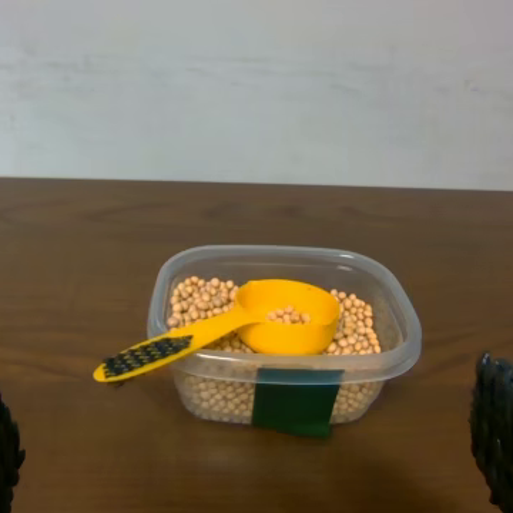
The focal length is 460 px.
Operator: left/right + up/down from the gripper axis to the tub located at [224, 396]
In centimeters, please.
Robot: Shift 0.2 centimeters to the left and 11.5 centimeters down.
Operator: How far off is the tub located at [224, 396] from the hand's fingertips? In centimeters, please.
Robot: It's 17.9 centimeters.
